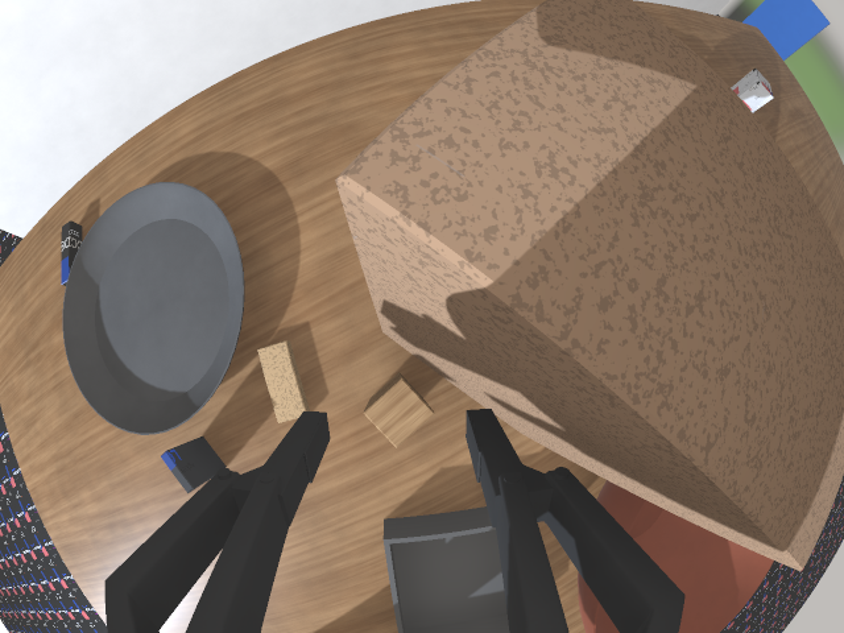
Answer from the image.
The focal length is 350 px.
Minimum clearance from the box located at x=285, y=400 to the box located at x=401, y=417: 4.8 cm
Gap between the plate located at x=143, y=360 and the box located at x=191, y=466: 1.3 cm
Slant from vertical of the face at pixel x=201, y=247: 90 deg
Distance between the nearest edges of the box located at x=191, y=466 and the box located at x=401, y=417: 13.8 cm
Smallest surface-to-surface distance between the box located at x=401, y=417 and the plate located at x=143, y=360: 10.3 cm
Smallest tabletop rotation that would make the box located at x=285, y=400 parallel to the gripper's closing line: 75 deg
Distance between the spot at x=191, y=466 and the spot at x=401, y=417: 16.4 cm
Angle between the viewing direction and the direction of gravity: 8 deg
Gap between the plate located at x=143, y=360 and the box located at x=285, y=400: 1.7 cm
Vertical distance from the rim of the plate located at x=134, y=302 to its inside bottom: 2.7 cm
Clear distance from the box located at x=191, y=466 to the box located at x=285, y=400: 6.8 cm
